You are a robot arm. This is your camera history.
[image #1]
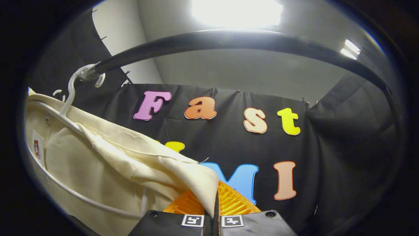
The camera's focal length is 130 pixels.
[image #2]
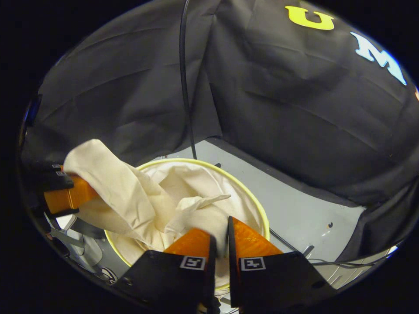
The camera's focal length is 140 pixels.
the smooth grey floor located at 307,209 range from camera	0.54 metres
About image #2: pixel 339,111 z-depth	0.39 metres
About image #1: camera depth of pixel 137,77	1.88 metres
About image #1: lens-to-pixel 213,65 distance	2.16 metres
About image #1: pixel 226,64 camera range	2.09 metres
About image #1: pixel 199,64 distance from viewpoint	2.20 metres
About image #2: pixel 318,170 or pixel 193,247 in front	pixel 193,247
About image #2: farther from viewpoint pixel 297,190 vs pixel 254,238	pixel 297,190
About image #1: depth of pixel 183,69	2.37 metres
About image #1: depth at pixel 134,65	1.73 metres
